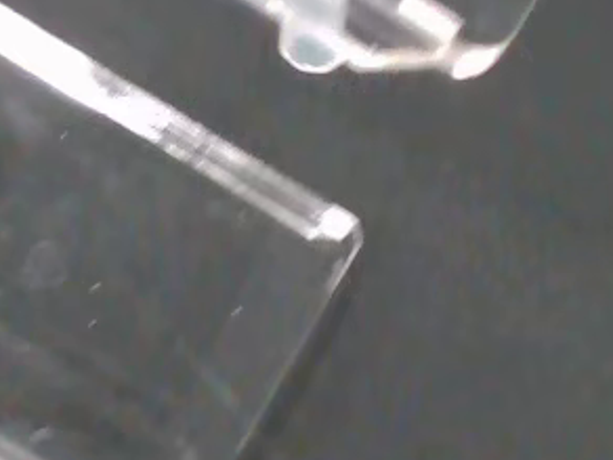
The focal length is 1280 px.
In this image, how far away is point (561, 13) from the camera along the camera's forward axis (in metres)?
0.382

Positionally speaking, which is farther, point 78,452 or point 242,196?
point 242,196

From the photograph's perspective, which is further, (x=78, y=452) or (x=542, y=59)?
(x=542, y=59)

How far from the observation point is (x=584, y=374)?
0.332m

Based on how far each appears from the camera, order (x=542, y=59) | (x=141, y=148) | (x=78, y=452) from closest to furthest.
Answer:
(x=78, y=452)
(x=141, y=148)
(x=542, y=59)

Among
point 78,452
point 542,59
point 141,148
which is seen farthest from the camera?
point 542,59

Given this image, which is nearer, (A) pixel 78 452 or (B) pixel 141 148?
(A) pixel 78 452

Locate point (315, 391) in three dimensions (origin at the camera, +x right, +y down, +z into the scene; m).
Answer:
(0.002, 0.039, 0.311)

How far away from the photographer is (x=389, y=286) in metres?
0.328

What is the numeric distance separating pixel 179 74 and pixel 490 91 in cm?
8.9

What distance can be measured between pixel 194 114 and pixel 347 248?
0.054 metres

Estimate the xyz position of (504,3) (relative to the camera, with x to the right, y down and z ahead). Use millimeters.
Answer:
(21, -24, 137)

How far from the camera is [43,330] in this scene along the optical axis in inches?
11.79

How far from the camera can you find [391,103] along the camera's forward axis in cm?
35.3

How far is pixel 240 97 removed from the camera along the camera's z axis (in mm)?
341

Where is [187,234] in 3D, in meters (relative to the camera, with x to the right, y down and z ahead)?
(-0.029, 0.001, 0.319)

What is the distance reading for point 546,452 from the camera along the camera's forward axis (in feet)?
1.051

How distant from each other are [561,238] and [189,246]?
0.336 ft

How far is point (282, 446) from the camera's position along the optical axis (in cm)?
30.3

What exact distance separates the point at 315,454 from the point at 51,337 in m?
0.067

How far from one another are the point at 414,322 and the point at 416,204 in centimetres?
3.3

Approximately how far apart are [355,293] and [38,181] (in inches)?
3.29

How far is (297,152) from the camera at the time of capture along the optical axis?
13.32 inches
